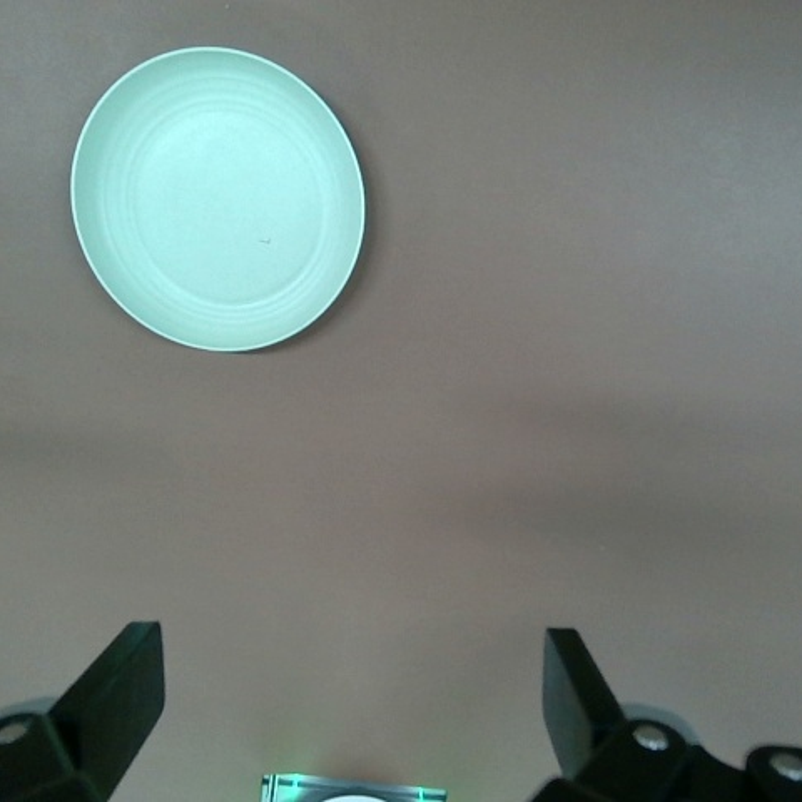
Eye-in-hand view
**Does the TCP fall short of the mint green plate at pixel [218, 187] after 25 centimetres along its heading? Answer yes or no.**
yes

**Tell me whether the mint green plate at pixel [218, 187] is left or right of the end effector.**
left

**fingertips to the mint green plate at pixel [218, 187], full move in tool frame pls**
13.3 centimetres to the left, 19.0 centimetres up and 37.8 centimetres forward

